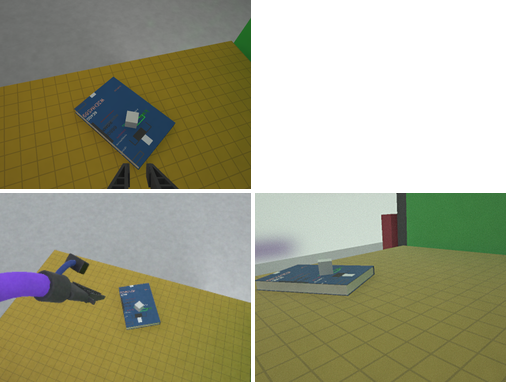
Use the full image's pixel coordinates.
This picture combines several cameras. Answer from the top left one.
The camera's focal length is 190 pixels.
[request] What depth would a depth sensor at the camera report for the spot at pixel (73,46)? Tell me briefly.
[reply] It's 1.639 m away.
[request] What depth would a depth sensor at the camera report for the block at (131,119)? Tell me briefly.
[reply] It's 0.436 m away.
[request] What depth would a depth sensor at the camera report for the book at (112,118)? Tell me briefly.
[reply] It's 0.464 m away.
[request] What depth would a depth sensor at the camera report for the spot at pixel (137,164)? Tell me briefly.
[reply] It's 0.408 m away.
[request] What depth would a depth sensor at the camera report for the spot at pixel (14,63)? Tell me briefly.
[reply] It's 1.491 m away.
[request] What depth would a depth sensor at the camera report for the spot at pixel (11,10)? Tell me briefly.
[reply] It's 1.853 m away.
